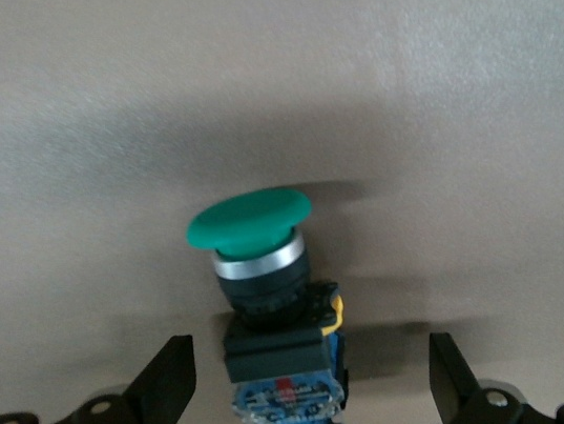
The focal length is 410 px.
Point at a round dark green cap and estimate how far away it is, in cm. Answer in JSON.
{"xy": [250, 224], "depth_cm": 12.3}
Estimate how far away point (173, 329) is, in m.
0.155
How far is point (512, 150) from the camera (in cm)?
13.5
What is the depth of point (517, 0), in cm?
12.5
